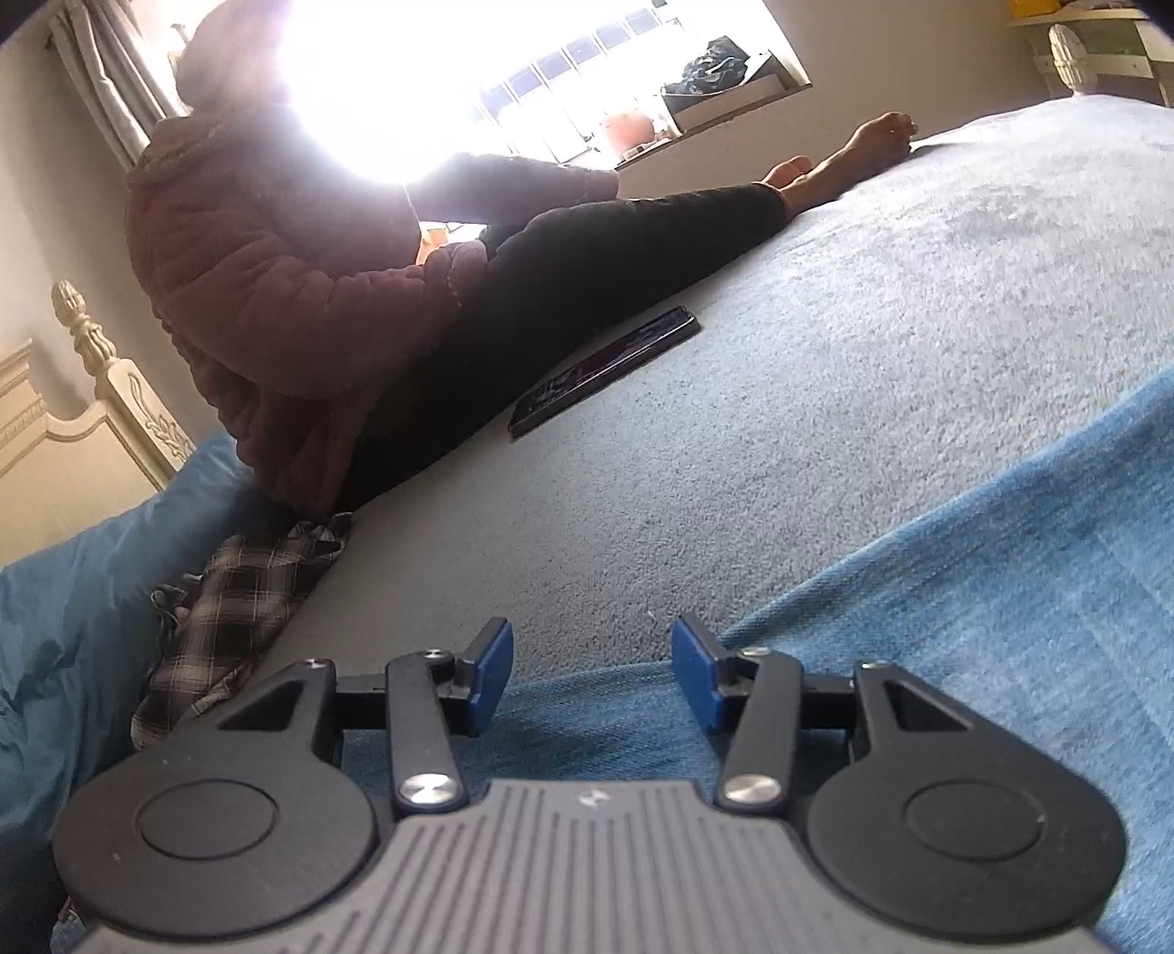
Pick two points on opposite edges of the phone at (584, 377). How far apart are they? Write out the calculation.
Physical size ≈ 15.8 cm
Edges: (509, 422), (692, 314)
Size in pixels = √((692 - 509)² + (422 - 314)²) = 212 px
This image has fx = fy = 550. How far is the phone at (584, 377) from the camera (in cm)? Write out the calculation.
Distance from the camera = focal length · physical size / size in pixels = 550 · 15.8 / 212 = 41.0 cm
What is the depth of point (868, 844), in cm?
4.8
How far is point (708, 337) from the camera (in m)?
0.34
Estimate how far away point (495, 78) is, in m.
1.53
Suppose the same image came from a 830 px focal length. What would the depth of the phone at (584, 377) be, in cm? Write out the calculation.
Distance from the camera = focal length · physical size / size in pixels = 830 · 15.8 / 212 = 61.9 cm
